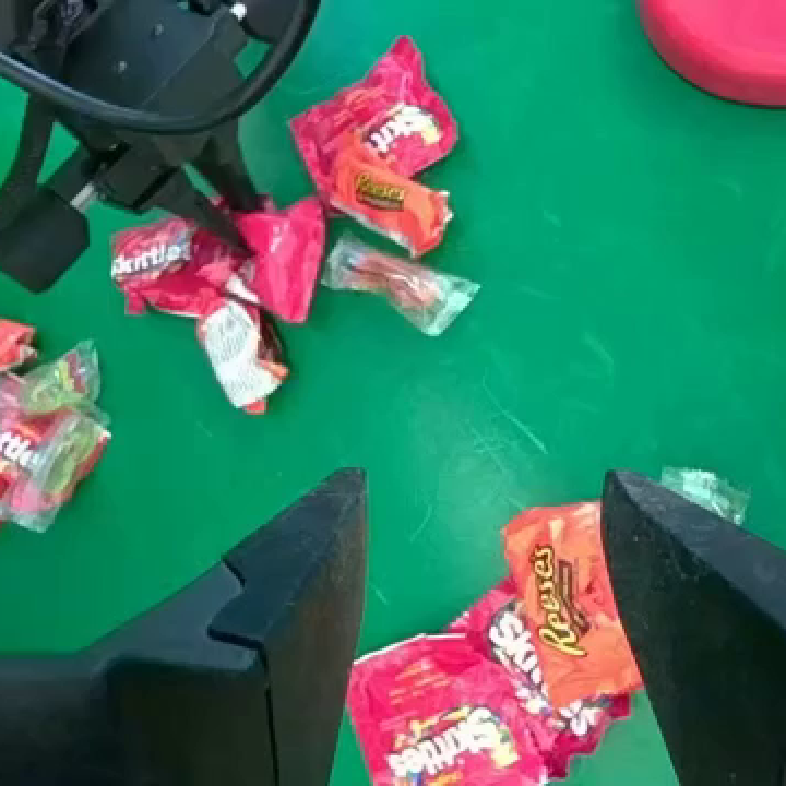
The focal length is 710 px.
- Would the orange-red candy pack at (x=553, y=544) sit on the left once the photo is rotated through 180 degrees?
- yes
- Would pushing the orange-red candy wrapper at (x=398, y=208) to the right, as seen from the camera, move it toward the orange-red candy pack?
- yes
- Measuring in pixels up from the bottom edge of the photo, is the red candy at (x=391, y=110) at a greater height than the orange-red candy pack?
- yes
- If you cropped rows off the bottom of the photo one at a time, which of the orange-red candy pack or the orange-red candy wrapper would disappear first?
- the orange-red candy pack
